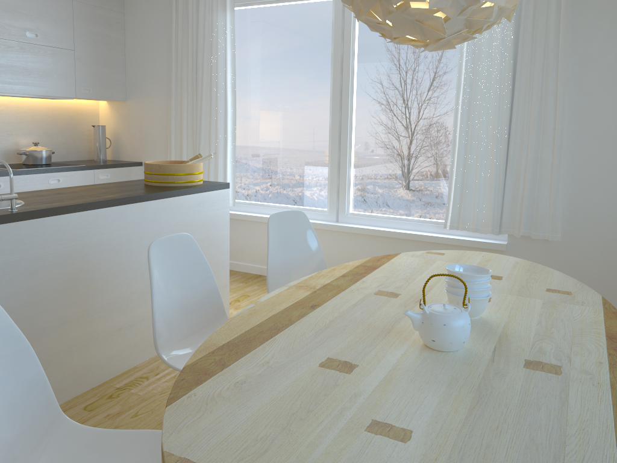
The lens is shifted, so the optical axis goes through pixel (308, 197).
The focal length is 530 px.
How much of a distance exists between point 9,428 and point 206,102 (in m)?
3.76

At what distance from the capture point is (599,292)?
359cm

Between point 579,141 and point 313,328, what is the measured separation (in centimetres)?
273

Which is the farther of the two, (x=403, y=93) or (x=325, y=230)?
(x=325, y=230)

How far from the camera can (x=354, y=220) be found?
442 cm

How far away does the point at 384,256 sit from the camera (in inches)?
101

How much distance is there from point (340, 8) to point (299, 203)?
5.43 ft

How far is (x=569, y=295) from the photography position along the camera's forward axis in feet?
6.66

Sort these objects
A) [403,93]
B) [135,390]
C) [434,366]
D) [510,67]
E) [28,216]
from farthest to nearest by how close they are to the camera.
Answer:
[403,93] → [510,67] → [135,390] → [28,216] → [434,366]

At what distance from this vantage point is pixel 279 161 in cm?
472

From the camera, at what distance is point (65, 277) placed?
2511mm

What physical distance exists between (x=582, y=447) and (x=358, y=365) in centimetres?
54

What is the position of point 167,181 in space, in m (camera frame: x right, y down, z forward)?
(-0.88, -0.10, 3.34)

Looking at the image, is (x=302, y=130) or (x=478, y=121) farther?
(x=302, y=130)

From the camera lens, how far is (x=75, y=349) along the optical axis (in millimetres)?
2592

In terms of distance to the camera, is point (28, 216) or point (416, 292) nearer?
point (416, 292)

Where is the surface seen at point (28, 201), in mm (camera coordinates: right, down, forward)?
(-1355, 19, 2582)

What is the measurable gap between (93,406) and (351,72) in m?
3.00

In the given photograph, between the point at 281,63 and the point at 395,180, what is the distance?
1.43 meters

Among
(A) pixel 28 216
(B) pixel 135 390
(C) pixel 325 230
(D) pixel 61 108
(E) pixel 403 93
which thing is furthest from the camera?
(D) pixel 61 108

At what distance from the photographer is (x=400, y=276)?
7.33ft

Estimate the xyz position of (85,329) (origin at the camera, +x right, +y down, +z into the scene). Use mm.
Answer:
(-1105, 651, 2639)

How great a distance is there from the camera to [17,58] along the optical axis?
14.1 ft
